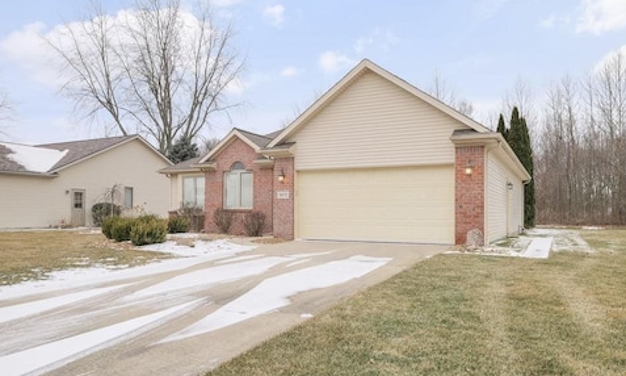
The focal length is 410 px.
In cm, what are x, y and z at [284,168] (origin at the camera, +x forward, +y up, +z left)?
(1402, 62, 94)

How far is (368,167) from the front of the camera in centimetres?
1271

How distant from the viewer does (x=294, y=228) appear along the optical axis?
13800 millimetres

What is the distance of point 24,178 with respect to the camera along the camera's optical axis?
22.2m

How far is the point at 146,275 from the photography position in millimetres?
7594

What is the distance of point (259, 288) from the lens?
6.36 meters

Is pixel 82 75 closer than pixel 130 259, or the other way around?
pixel 130 259

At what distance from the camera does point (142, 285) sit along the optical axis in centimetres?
667

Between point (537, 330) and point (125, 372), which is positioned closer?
point (125, 372)

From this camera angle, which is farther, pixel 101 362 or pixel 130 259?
pixel 130 259

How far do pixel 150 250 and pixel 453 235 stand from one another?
8261mm

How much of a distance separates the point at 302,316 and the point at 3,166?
22.8m

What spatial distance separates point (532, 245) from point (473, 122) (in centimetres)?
444

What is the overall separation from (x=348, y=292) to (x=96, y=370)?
3.43 metres

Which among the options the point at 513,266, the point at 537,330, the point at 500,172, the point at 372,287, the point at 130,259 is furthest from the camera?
the point at 500,172

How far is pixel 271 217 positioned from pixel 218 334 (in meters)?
11.7

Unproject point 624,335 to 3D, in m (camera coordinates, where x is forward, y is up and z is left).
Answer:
(3.77, -1.42, -3.00)

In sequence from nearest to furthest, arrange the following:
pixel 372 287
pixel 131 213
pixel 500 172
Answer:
pixel 372 287 → pixel 500 172 → pixel 131 213

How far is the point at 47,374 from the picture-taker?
331cm

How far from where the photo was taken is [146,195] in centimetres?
2696

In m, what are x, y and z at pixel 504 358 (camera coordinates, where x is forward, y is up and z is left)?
(3.27, -1.40, -1.58)

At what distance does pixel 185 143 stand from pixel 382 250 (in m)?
21.7

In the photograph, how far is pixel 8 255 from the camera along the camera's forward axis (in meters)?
10.3
